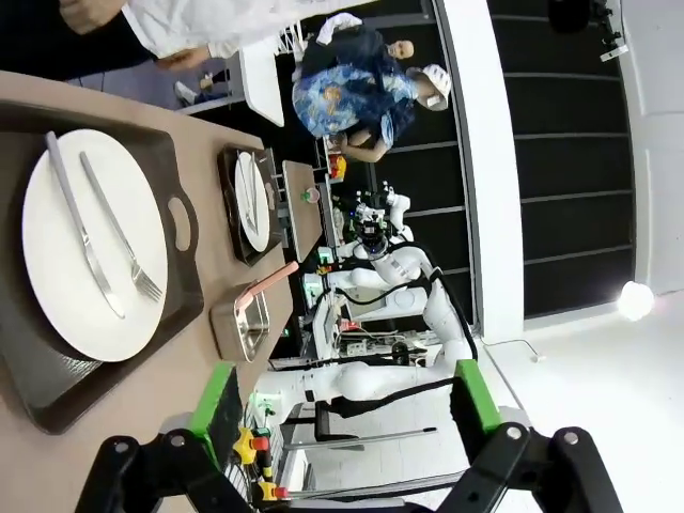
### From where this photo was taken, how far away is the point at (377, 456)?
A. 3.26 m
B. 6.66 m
A

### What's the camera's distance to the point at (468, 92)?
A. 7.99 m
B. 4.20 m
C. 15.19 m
B

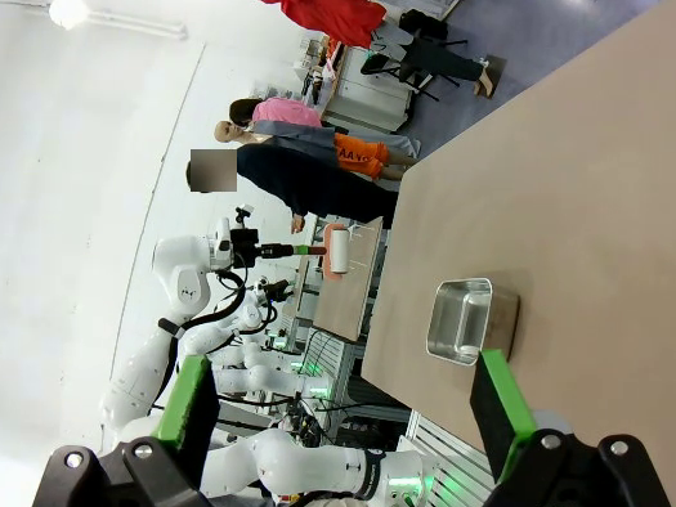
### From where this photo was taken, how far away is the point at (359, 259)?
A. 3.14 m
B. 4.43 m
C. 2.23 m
C

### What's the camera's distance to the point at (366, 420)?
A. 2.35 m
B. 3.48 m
A

